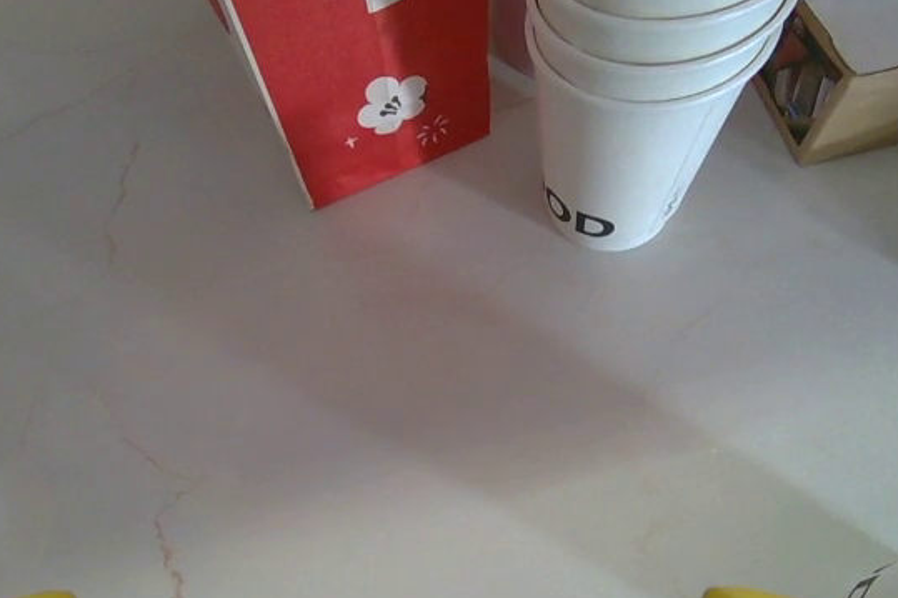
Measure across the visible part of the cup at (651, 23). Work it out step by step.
Actual span ≈ 6.7 cm
Edges: (547, 23), (768, 23)
Span in the image = 768 − 547 = 221 px
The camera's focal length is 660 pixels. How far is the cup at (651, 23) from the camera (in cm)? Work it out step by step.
Depth = focal length × actual span / span in the image = 660 × 6.7 / 221 = 20.0 cm
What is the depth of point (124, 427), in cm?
33.5
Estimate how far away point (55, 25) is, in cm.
47.5
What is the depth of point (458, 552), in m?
0.282
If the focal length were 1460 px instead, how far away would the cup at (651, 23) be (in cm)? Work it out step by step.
Depth = focal length × actual span / span in the image = 1460 × 6.7 / 221 = 44.3 cm
